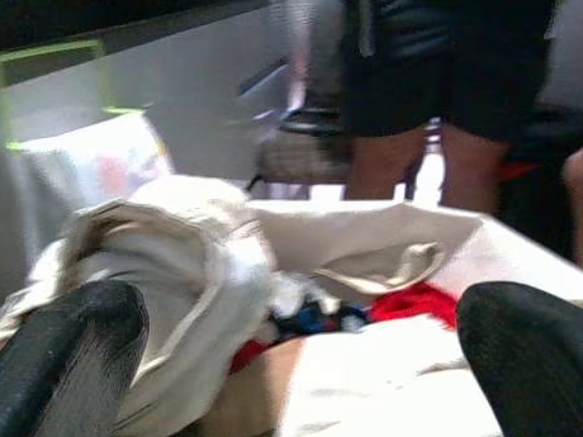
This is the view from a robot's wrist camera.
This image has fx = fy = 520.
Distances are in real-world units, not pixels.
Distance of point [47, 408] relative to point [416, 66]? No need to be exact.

0.93 metres.

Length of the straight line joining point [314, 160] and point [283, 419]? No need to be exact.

0.97 metres.

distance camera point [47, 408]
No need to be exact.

0.06 metres.

